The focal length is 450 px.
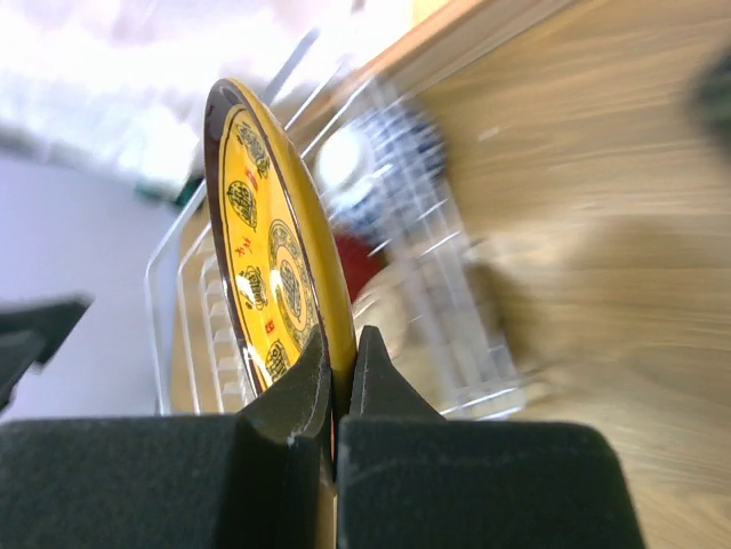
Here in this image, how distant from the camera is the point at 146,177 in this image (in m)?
0.29

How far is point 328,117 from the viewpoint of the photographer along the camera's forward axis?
420mm

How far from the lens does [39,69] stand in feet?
0.77

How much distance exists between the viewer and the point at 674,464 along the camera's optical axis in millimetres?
247

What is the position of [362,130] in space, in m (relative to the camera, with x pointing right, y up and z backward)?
(-0.005, 0.113, -0.348)

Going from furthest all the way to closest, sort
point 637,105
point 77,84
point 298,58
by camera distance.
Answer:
point 298,58 > point 637,105 > point 77,84

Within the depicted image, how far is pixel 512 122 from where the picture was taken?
33.0cm

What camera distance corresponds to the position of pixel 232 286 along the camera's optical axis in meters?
0.23

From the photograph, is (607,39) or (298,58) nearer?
(607,39)

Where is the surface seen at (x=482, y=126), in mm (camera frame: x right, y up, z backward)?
(89, 117, -349)

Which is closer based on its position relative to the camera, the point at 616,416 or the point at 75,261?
the point at 616,416

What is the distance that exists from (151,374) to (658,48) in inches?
34.31

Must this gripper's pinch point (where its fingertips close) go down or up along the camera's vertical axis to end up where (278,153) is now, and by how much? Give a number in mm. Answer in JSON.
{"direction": "up", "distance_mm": 52}

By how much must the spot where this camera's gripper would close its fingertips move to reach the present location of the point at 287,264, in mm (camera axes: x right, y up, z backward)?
(-27, 25, -35)

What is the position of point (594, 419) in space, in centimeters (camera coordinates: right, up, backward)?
(14.2, -8.9, -27.9)

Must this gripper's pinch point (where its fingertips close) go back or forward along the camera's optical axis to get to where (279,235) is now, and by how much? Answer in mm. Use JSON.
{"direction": "forward", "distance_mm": 34}

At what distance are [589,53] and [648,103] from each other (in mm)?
55

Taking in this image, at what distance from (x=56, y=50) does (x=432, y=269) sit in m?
0.27

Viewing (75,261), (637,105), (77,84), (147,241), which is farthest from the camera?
(147,241)

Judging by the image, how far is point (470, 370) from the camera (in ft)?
0.97

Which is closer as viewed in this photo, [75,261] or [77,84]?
[77,84]

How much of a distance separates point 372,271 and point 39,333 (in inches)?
11.45

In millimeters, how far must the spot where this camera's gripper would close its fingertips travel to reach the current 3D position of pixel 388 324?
152

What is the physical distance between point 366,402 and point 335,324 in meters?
0.03

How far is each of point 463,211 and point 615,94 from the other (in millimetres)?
129

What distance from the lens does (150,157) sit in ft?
0.89

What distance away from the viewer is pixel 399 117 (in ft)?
1.15
